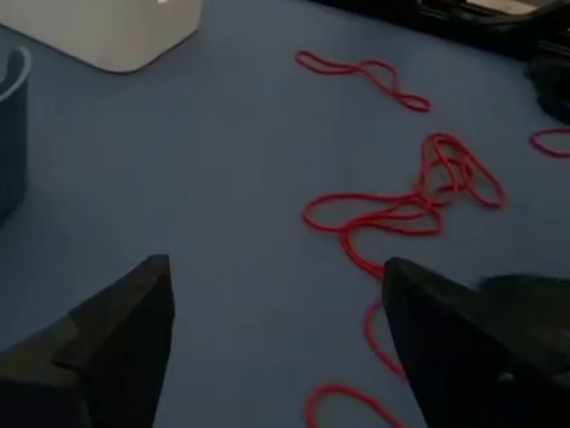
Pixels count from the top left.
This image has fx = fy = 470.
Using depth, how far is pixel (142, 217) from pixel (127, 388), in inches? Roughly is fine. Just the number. 8
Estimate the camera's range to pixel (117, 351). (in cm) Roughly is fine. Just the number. 7
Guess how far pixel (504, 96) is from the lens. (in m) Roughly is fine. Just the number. 0.45
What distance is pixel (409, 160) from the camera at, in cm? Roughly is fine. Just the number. 35
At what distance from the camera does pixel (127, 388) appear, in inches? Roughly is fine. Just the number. 3
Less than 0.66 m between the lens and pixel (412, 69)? yes
